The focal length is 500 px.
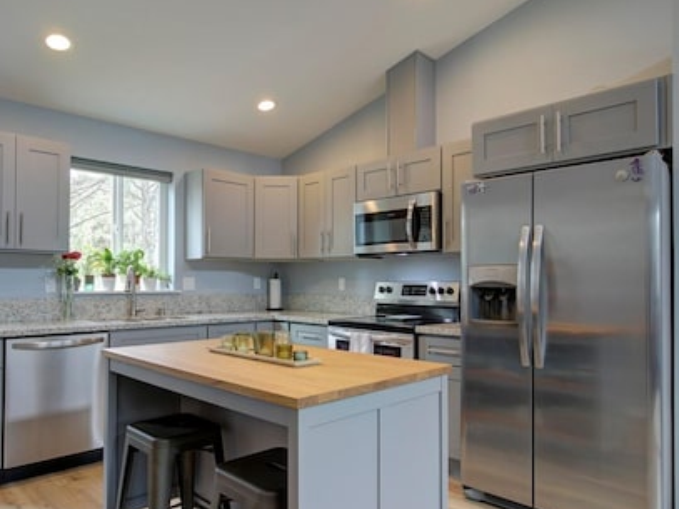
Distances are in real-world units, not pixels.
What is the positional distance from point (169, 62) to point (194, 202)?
1310 mm

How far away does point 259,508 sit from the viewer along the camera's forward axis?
1.50m

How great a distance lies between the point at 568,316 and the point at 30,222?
333cm

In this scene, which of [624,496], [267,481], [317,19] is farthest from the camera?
[317,19]

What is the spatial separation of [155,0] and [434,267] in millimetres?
2716

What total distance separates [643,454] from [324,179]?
10.1ft

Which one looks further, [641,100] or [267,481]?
[641,100]

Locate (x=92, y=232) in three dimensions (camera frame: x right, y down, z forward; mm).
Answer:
(-2025, -178, 3934)

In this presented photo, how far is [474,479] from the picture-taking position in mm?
2882

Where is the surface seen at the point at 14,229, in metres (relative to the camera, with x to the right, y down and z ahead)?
(-2.18, -0.17, 3.16)

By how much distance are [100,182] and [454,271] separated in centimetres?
295

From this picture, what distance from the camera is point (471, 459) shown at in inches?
114

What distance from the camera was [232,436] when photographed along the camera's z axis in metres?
2.29

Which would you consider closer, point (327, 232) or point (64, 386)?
point (64, 386)

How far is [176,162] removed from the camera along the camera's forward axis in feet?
14.6

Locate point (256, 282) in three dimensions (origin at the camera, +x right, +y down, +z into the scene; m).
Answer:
(-0.87, 0.29, 5.09)

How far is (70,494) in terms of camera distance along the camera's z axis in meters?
2.73

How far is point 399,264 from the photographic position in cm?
437

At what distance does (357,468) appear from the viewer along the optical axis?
5.10ft

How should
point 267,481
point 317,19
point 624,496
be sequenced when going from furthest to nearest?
point 317,19
point 624,496
point 267,481

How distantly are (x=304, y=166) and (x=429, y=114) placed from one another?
150 cm

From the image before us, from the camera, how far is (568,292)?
258cm

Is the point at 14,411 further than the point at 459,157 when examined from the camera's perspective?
No
